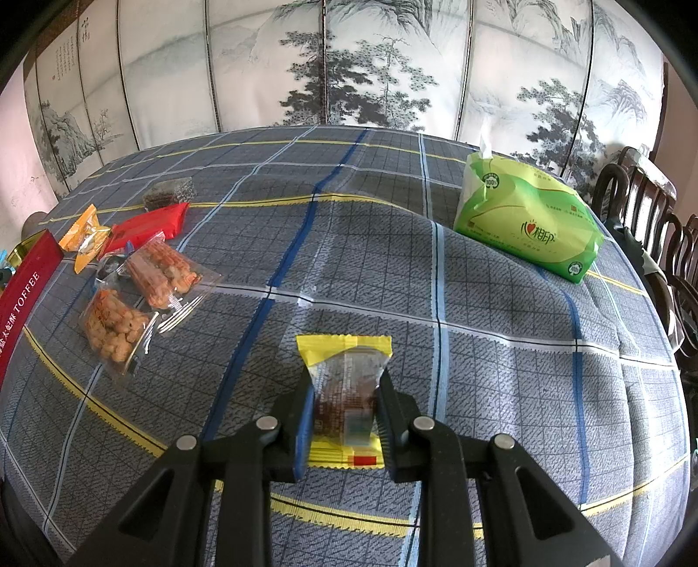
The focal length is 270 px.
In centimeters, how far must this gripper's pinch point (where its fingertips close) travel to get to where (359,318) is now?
3.5

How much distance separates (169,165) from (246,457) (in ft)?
1.659

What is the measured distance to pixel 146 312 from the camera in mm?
138

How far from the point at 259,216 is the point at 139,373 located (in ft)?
0.535

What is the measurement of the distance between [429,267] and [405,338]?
2.41 inches

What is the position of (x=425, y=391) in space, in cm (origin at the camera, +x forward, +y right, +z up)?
(12.2, 4.0, -4.4)

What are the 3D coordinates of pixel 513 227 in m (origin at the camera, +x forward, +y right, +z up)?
(0.172, 0.132, 0.058)

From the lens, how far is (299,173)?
0.936 feet

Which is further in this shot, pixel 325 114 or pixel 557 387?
pixel 325 114

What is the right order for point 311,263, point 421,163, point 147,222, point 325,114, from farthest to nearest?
point 325,114, point 421,163, point 147,222, point 311,263

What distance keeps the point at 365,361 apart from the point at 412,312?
61mm

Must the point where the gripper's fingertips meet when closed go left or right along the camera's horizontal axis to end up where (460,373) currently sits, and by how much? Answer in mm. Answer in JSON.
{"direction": "right", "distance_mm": 60}

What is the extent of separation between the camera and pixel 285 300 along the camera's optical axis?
159 mm

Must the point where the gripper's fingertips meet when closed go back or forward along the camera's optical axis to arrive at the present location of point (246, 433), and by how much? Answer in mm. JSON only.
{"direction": "back", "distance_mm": 58}

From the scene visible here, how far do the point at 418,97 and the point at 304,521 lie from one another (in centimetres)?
106.9

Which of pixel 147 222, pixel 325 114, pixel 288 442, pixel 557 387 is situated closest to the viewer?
pixel 288 442

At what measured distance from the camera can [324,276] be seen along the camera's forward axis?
0.566 ft

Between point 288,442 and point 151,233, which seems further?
point 151,233

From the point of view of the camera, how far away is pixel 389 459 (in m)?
0.071

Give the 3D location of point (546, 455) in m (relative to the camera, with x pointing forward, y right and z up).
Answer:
(0.093, 0.108, -0.082)

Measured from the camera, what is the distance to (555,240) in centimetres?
16.0

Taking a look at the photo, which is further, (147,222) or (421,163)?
(421,163)

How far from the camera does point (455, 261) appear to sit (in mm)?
172

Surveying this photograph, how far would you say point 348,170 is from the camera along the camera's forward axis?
288mm

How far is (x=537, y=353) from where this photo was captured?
5.24 inches

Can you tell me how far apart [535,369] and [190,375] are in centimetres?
19.9

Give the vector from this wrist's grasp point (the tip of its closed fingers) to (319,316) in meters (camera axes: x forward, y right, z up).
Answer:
(0.022, -0.015, 0.028)
